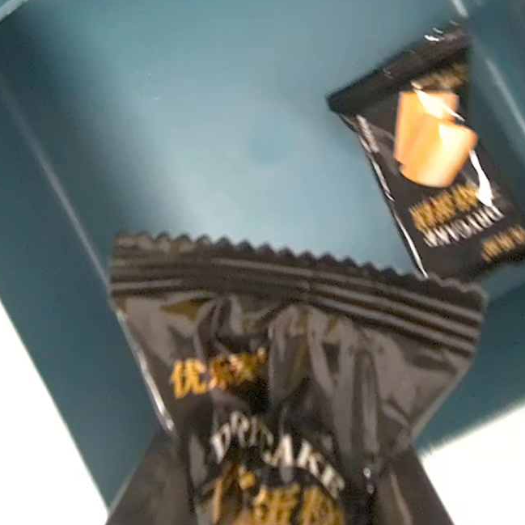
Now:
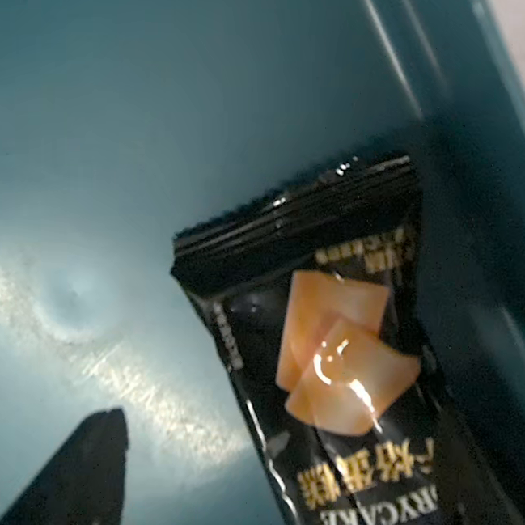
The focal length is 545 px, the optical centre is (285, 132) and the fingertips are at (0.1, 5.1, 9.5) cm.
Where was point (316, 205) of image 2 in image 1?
[408, 63]
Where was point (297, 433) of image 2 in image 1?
[409, 188]
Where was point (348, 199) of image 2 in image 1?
[427, 55]
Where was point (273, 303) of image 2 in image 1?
[390, 114]
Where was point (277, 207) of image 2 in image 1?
[385, 69]
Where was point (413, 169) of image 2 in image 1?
[463, 36]
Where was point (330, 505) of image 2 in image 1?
[430, 228]
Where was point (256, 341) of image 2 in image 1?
[381, 133]
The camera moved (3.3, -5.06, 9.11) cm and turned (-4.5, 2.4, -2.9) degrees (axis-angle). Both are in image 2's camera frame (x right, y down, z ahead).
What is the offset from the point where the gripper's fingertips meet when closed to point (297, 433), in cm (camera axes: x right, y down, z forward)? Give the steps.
Same point in image 1: (409, 188)
Lens distortion: small
With the camera's turn undone = (409, 188) rotated by (4.5, -2.4, 2.9) degrees = (383, 150)
Shift in y = 150 - 433 = -283 px
Pixels from centre = 150 - 132 = 18 px
Depth = (focal length * move down - pixels from centre * move ahead) / shift = (545 * (-5.06) - 18 * 9.11) / (-283) = (-2757.7 - 163.98) / (-283) = -2921.68 / (-283) = 10.3 cm
Right of the camera ~ 0.2 cm
Down from the camera ~ 5.3 cm
Offset = (right, down, depth) - fingertips = (0.2, 5.3, 10.3) - (0.1, 5.1, 9.5) = (0.1, 0.2, 0.8) cm
Between the fingers? maybe
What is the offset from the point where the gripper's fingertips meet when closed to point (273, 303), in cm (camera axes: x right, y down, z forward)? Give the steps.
Same point in image 1: (390, 114)
Lens distortion: small
With the camera's turn undone = (390, 114) rotated by (4.5, -2.4, 2.9) degrees = (369, 76)
Shift in y = 76 - 303 = -227 px
Pixels from centre = 76 - 132 = -56 px
Depth = (focal length * move down - pixels from centre * move ahead) / shift = (545 * (-5.06) - (-56) * 9.11) / (-227) = (-2757.7 - (-510.16)) / (-227) = -2247.54 / (-227) = 9.9 cm
Right of the camera ~ -0.2 cm
Down from the camera ~ 2.9 cm
Offset = (right, down, depth) - fingertips = (-0.2, 2.9, 9.9) - (0.1, 5.1, 9.5) = (-0.3, -2.2, 0.4) cm
Between the fingers? maybe
